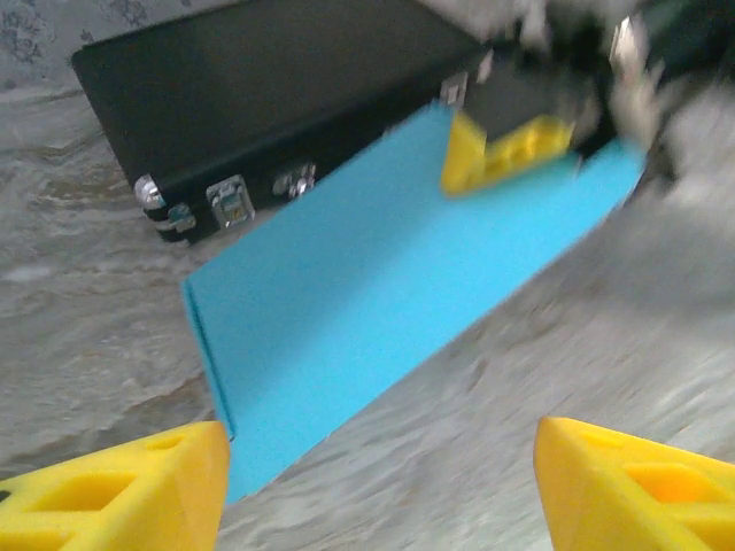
Figure out the depth difference between the surface at (162,35) and the closer surface at (369,242)
A rough figure will do. Tell me briefly.
Something like 14cm.
Figure out the depth difference between the surface at (255,109) and the closer surface at (713,426)
A rough figure will do. Tell me briefly.
Something like 7cm.
which one is more distant the surface at (580,450) or the surface at (12,187)
Answer in a sentence.
The surface at (12,187) is the farther one.
What distance is the surface at (422,38) from the camera at? A rough figure will do. Tell me briefly.
Roughly 36cm.
